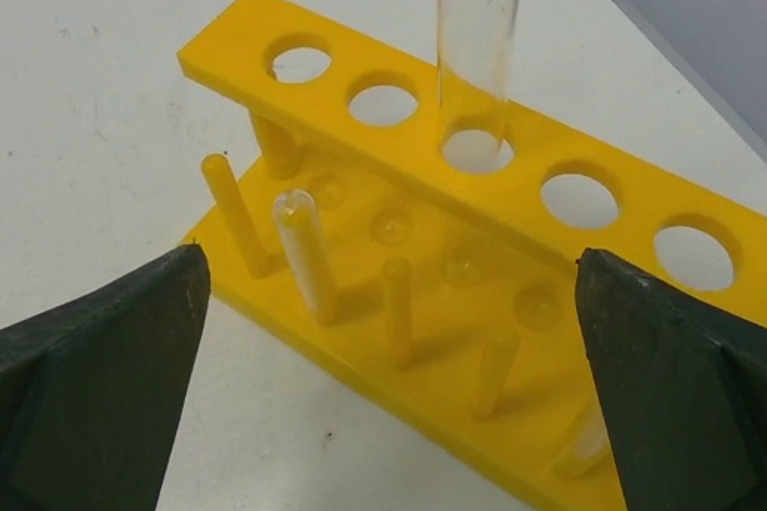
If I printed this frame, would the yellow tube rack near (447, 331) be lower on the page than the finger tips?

Yes.

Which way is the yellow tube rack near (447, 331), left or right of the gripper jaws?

Hmm, right.

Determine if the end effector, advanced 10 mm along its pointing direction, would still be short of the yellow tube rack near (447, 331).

Yes.

